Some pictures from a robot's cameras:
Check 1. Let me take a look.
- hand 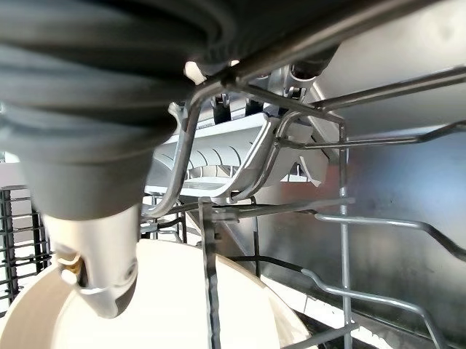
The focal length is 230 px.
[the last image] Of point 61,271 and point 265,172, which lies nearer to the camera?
Point 61,271 sits closer.
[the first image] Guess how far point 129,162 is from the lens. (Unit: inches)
I'd say 2.5in.
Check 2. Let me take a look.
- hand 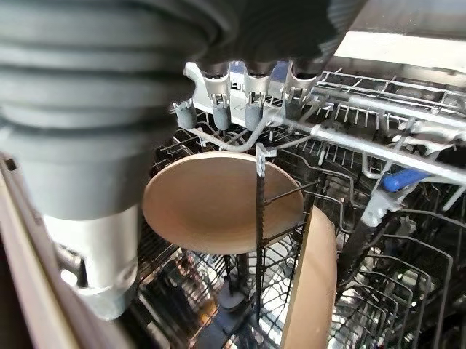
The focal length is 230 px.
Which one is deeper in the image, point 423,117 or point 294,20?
Point 423,117 is further away.
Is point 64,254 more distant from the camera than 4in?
no
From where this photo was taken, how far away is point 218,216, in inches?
Roughly 13.7in from the viewpoint.
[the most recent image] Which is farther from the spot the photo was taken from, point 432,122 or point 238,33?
That would be point 432,122.
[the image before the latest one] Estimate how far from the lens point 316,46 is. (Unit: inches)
Estimated at 2.5in.
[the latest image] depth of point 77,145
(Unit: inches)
Approximately 2.0in.
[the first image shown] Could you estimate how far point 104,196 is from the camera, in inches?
Roughly 2.6in from the viewpoint.
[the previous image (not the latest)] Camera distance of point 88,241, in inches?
3.0in from the camera.
